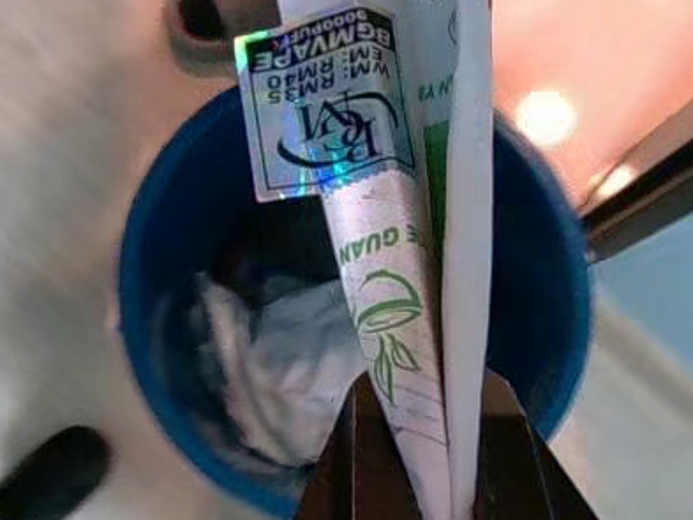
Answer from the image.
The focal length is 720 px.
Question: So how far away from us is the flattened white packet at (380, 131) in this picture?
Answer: It's 87 mm away.

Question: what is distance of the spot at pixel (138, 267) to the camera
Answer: Maybe 459 mm.

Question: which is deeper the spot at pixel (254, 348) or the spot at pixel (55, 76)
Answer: The spot at pixel (55, 76) is more distant.

